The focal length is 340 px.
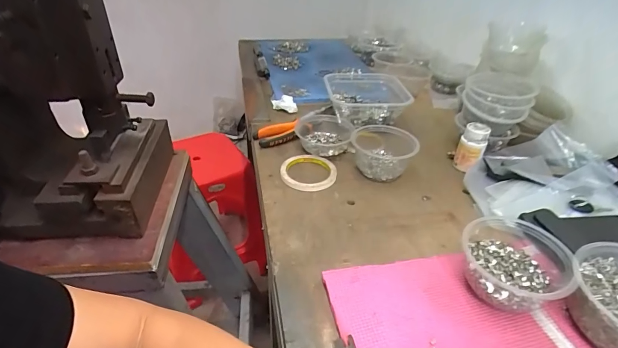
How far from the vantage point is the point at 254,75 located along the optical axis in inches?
37.70

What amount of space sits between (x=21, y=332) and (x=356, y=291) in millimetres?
304

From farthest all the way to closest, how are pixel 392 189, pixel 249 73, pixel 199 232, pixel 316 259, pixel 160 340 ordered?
pixel 249 73, pixel 199 232, pixel 392 189, pixel 316 259, pixel 160 340

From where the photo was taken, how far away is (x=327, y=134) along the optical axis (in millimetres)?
688

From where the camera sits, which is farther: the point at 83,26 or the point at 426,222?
the point at 426,222

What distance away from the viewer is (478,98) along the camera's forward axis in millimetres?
627

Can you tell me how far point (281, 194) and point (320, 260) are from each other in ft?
0.481

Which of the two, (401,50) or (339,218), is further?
(401,50)

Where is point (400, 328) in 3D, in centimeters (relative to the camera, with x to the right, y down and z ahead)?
(9.9, 16.7, 36.9)

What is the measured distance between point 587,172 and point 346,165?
1.348 ft

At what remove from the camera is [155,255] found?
50.4cm

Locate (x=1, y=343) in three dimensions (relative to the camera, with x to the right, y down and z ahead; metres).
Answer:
(-0.180, 0.099, 0.201)

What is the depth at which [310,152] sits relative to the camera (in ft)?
2.099

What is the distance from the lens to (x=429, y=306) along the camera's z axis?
0.394m

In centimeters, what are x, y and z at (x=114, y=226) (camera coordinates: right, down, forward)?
(-28.4, 7.7, 50.2)

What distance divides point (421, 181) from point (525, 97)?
0.729ft

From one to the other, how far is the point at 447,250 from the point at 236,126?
1.384 metres

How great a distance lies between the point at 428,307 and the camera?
0.393 metres

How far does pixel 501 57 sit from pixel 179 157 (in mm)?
693

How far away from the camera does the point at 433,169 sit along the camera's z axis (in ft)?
2.078

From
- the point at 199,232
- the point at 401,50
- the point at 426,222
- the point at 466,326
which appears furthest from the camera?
the point at 401,50

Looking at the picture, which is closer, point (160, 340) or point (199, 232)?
point (160, 340)

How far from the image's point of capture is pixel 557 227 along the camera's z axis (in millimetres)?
499
